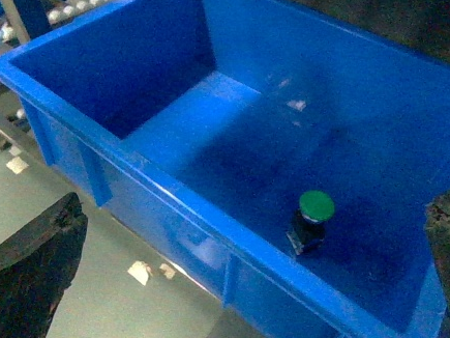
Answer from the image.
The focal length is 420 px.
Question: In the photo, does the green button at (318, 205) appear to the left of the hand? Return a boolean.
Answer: false

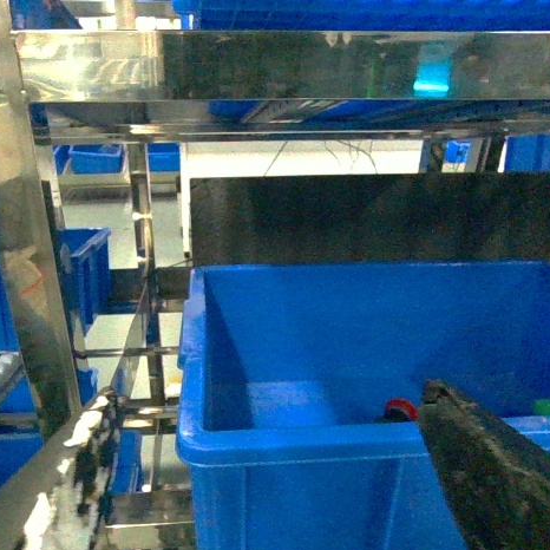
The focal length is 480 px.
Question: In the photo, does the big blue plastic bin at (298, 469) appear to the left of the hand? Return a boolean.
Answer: false

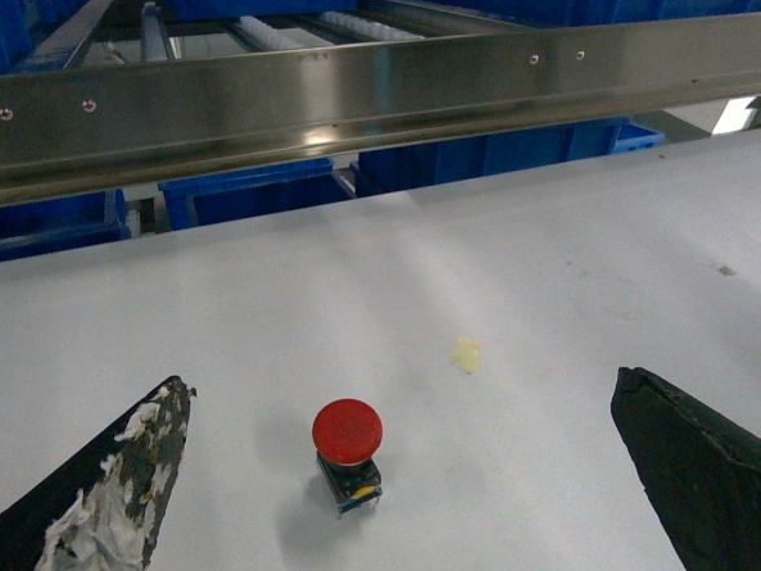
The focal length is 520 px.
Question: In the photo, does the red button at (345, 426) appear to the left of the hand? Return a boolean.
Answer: true

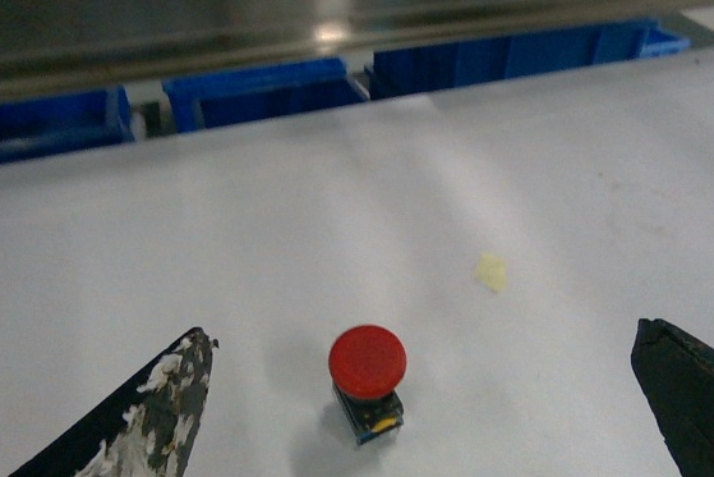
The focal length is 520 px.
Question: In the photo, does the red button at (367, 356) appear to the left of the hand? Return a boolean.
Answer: true

